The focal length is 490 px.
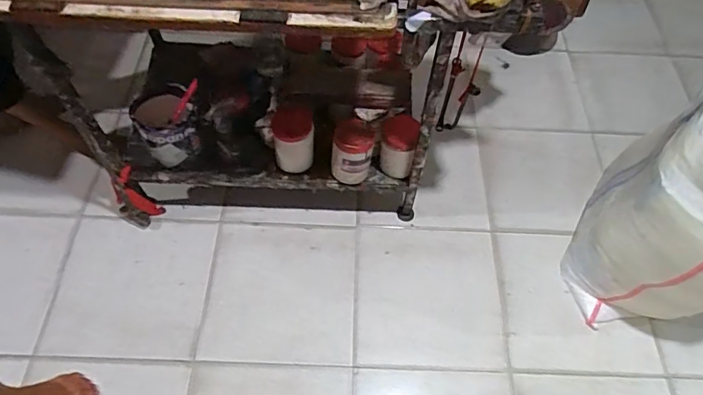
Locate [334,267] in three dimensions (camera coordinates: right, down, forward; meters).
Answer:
(-0.047, 0.198, 1.363)

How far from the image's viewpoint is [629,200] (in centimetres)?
116.2

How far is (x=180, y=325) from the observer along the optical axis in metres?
1.288

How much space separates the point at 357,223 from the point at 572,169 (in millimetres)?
728

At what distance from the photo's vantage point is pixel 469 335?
128.2 centimetres

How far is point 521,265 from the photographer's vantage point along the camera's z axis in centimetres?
140.6

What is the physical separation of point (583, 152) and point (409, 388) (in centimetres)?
99.0

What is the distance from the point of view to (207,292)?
133.9 centimetres

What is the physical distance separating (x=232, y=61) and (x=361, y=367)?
1011 mm

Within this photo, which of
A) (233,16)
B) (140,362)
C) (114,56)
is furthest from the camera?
(114,56)

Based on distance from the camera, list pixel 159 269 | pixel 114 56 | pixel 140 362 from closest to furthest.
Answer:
pixel 140 362 → pixel 159 269 → pixel 114 56

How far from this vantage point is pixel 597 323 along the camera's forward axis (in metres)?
1.330

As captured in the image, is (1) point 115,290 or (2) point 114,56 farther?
(2) point 114,56

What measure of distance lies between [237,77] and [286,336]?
820 millimetres

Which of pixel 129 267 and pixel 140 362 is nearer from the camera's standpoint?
pixel 140 362

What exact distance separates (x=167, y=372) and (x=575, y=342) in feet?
3.493

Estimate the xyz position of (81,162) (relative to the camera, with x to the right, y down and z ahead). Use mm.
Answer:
(-879, -113, 1584)

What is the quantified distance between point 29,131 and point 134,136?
44.1cm

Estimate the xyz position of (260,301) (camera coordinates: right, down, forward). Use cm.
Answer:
(-24.9, 28.4, 132.2)

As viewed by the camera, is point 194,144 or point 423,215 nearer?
point 194,144

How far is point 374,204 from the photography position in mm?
1474

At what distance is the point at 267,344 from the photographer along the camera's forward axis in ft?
4.122

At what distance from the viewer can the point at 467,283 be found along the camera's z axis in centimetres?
137.2
